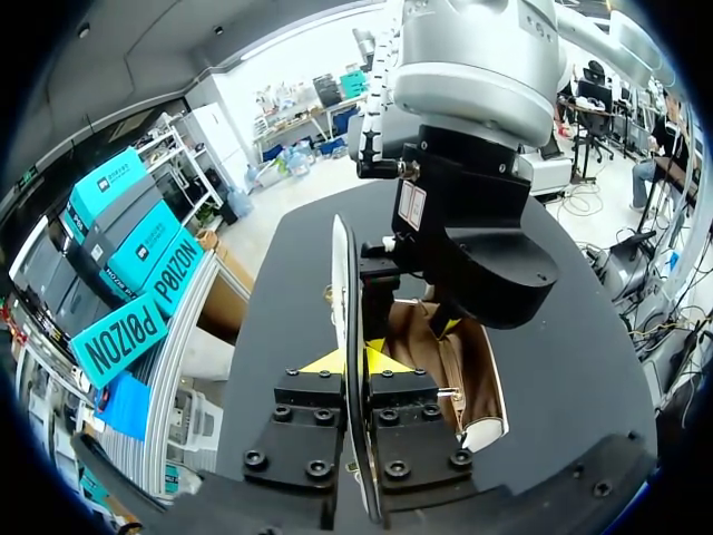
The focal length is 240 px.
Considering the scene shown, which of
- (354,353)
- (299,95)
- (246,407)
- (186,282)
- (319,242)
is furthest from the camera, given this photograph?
(299,95)

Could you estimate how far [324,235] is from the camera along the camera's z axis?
0.585m

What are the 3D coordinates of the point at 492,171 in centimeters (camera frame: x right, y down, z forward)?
(7.0, -4.8, 9.9)

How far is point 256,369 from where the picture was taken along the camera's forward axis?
1.218 ft

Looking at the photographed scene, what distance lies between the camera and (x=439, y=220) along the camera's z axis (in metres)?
0.113

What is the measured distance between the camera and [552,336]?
23.2cm

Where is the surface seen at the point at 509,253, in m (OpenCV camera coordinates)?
(0.075, -0.006, 0.098)

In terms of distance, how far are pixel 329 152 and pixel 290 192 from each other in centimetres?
119.0

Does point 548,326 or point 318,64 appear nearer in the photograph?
point 548,326

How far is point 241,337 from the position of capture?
44.0cm

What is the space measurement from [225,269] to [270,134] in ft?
13.320

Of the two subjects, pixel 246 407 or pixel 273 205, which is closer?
pixel 246 407

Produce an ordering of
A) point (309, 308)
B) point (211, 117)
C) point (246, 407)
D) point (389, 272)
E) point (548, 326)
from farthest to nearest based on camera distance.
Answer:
1. point (211, 117)
2. point (309, 308)
3. point (246, 407)
4. point (548, 326)
5. point (389, 272)

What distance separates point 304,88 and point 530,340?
492.7 centimetres

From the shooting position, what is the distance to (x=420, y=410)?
0.070 metres

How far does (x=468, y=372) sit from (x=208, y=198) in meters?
4.017

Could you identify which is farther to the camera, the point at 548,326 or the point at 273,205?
the point at 273,205

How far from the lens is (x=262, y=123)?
12.757 feet

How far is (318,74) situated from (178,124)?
2671mm

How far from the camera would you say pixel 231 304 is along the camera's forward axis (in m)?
1.043

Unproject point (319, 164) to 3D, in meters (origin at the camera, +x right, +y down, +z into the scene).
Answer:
(-0.614, -1.685, 3.649)

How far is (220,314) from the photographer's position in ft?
3.458

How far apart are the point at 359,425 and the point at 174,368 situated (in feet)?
2.481
